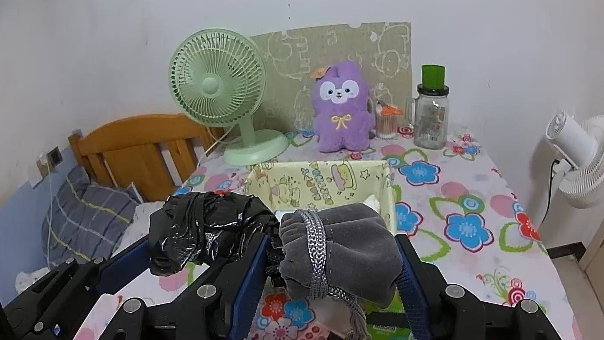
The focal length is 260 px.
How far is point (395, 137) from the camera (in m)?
0.645
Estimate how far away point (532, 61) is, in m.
0.544
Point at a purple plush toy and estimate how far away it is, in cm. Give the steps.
Location: (343, 121)
Edges: (314, 109), (366, 105)
Span in the image = sqrt((366 - 314)^2 + (109 - 105)^2) = 52 px
True span ≈ 12.3 cm
Distance from the camera = focal length * true span / span in the image = 260 * 12.3 / 52 = 61.5 cm
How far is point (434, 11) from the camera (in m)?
0.534
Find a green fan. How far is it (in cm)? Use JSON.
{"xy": [216, 73], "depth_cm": 44.8}
